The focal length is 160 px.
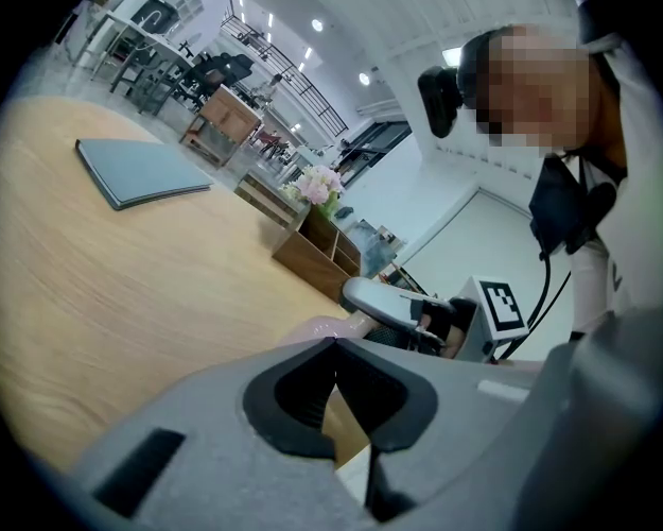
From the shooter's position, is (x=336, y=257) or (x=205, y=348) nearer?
(x=205, y=348)

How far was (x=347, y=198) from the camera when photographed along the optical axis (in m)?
3.456

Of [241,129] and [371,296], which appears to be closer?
[371,296]

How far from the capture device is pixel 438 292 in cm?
181.5

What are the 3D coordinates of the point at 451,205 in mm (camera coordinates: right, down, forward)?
(1698, -834, 1850)

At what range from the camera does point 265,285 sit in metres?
0.222

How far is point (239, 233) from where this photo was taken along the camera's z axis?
0.247 meters

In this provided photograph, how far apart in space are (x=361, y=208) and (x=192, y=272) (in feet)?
10.456

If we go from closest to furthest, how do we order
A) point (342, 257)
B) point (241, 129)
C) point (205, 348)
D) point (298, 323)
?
point (205, 348) < point (298, 323) < point (342, 257) < point (241, 129)

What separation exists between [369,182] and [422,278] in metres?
2.397

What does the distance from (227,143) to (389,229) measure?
2.504m

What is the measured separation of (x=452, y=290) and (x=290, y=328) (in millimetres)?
2193

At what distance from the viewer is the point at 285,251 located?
0.948 feet

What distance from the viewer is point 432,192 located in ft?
6.966

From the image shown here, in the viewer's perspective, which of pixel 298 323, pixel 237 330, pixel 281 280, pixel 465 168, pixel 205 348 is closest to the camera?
pixel 205 348

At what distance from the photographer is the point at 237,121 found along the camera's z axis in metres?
1.129

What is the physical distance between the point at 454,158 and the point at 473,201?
0.854m

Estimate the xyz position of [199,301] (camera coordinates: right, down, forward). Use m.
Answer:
(-0.125, 0.035, 0.125)

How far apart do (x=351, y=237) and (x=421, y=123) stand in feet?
7.742

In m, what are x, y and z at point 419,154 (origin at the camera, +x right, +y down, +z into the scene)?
(1.802, -2.250, 2.581)

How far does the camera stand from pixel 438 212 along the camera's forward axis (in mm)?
1950

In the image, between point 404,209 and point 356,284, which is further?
point 404,209

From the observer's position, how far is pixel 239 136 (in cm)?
124.3
